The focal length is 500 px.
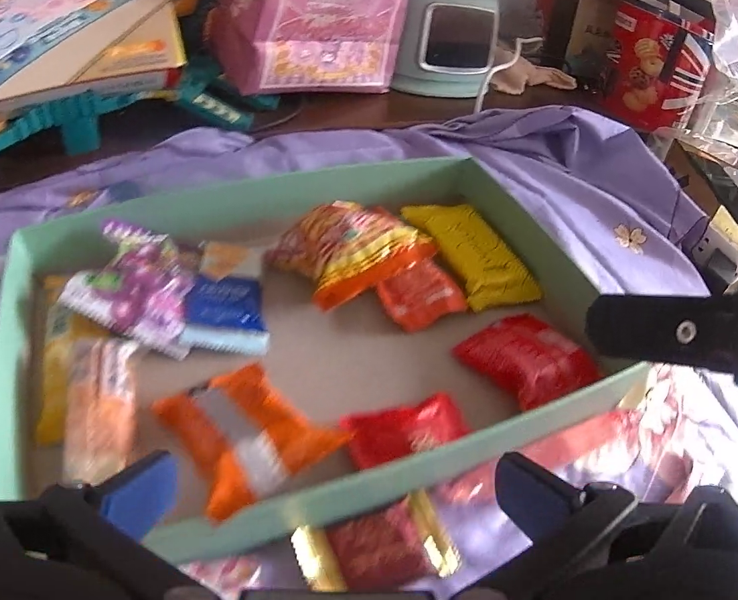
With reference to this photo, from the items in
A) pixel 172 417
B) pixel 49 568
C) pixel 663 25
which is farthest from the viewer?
pixel 663 25

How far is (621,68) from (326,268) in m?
0.740

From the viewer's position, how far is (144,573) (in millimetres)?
61

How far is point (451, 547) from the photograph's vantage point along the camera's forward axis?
0.781 feet

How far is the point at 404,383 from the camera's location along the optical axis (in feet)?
1.035

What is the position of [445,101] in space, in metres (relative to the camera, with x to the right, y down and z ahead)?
(0.110, -0.278, 0.656)

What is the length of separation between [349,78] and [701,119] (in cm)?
68.6

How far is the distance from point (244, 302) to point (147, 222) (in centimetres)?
10.1

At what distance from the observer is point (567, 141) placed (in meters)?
0.573

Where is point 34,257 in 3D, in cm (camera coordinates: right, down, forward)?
(-24.6, -3.6, 30.9)

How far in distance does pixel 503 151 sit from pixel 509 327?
314 millimetres

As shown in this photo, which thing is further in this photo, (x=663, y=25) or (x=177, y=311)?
(x=663, y=25)

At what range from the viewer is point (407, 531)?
0.238 m

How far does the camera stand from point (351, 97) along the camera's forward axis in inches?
24.31

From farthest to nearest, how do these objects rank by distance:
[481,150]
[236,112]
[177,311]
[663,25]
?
[663,25] → [481,150] → [236,112] → [177,311]

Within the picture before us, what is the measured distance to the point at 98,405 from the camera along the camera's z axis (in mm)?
230

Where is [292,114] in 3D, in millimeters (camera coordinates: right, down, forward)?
(-87, -218, 552)

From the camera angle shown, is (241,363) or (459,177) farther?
(459,177)

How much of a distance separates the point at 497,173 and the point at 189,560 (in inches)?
19.02

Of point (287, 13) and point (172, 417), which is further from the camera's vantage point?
point (287, 13)

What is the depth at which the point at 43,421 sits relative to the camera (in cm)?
24.5

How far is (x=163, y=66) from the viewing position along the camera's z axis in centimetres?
43.3

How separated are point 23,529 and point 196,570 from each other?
0.538 ft
